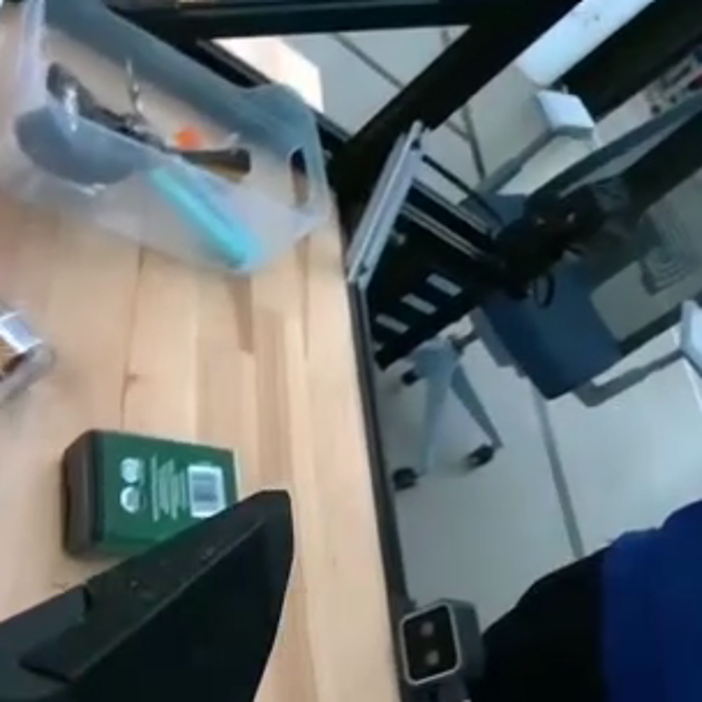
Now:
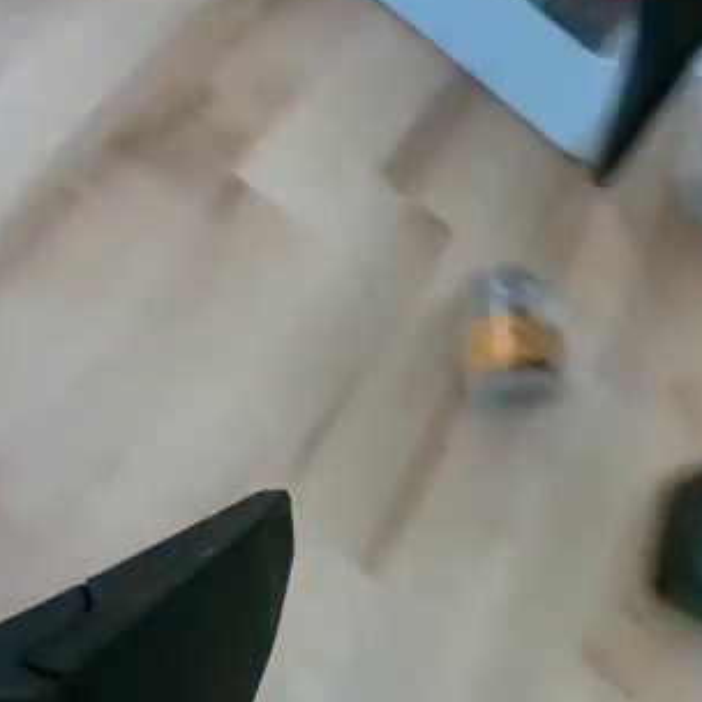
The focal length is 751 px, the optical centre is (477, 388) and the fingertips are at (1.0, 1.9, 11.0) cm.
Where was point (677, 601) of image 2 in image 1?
[83, 556]
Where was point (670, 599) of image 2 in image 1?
[78, 556]
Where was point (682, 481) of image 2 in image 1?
[72, 450]
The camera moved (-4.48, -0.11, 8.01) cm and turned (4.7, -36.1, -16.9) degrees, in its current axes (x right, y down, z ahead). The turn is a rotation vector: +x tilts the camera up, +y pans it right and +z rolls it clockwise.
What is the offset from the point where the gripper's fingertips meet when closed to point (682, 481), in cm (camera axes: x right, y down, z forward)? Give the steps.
Match in image 1: (72, 450)
Lens distortion: small
With the camera's turn undone = (72, 450) rotated by (-4.7, 36.1, 16.9) degrees = (563, 462)
Shift in x = 563 − 682 = -119 px
Pixels from centre = 563 − 477 = 86 px
Depth = (focal length × move right − pixels from centre × move ahead) ÷ shift = (751 × (-4.48) − 86 × 8.01) ÷ (-119) = (-3364.48 − 688.86) ÷ (-119) = -4053.34 ÷ (-119) = 34.1 cm
Right of the camera = (x − centre x) × depth ÷ focal length = (682 − 477) × 34.1 ÷ 751 = 9.3 cm
Down from the camera = (y − centre y) × depth ÷ focal length = (481 − 388) × 34.1 ÷ 751 = 4.2 cm
From the fingertips = (right, down, depth) − fingertips = (9.3, 4.2, 34.1) − (1.0, 1.9, 11.0) = (8.3, 2.3, 23.1) cm
Between the fingers? no
